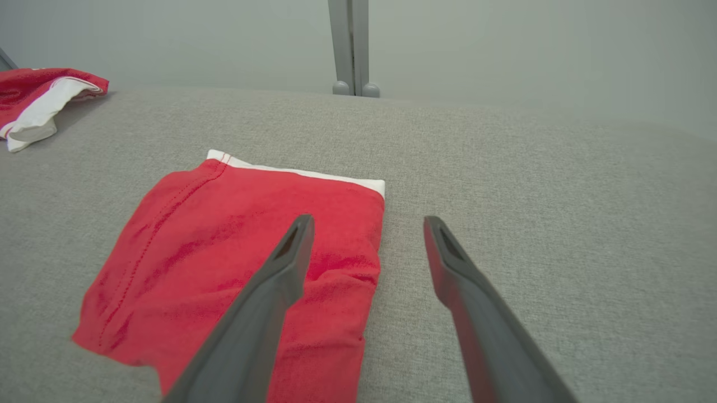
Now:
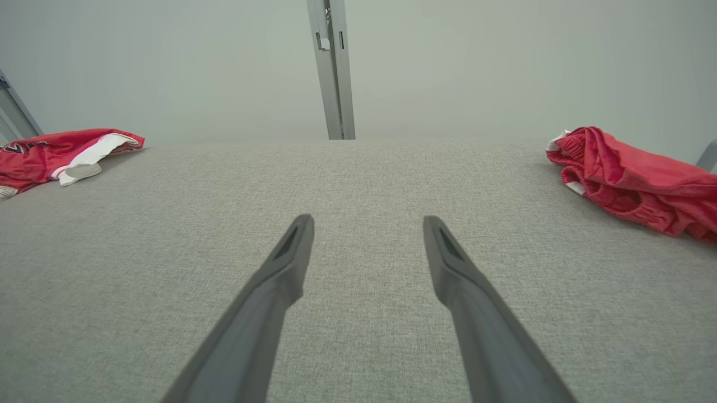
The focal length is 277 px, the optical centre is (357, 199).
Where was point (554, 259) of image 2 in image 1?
[621, 350]
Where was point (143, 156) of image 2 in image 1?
[106, 108]
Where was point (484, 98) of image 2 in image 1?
[534, 45]
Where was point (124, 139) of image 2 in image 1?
[81, 85]
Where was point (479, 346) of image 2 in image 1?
on the gripper
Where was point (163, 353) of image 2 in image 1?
out of view
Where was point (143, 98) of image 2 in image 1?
[111, 14]
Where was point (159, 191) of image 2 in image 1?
[121, 173]
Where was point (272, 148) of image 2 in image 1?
[264, 110]
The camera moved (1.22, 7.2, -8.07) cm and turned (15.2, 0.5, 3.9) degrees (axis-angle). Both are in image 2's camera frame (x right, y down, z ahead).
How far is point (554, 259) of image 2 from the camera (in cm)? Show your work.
Same point in image 1: (621, 350)
Lens distortion: too large to triangulate
Estimated depth ~ 21.3 cm
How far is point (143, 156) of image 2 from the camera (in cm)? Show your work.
Same point in image 1: (106, 108)
Lens distortion: too large to triangulate
Estimated depth ~ 45.8 cm
